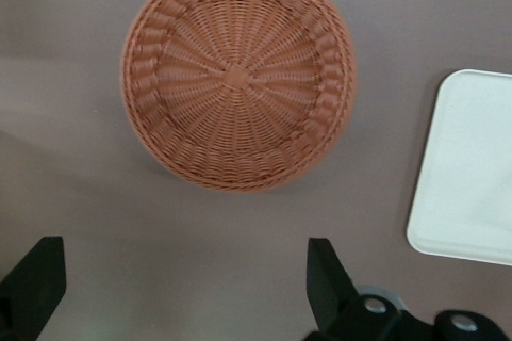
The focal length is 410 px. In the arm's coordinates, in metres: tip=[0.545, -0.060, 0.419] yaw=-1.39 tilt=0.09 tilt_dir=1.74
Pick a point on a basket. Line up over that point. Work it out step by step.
Basket: pixel (238, 74)
Where the gripper would land: (236, 100)
Gap right in the image ≈ 0.003 m
Gap up in the image ≈ 0.036 m
Image right, in the arm's axes = (cos(yaw), sin(yaw)) = (cos(-1.39), sin(-1.39)) = (0.180, -0.984)
Image up, in the arm's axes = (-sin(yaw), cos(yaw)) = (0.984, 0.180)
Move = gap right · image right + gap up · image up = 0.003 · (0.180, -0.984) + 0.036 · (0.984, 0.180) = (0.036, 0.004) m
New position = tip + move = (0.545, -0.060) + (0.036, 0.004) = (0.581, -0.056) m
Length of the move = √(0.036² + 0.004²) = 0.036 m
Lined up already (within 0.02 m)? 0.036 ≥ 0.02, so no
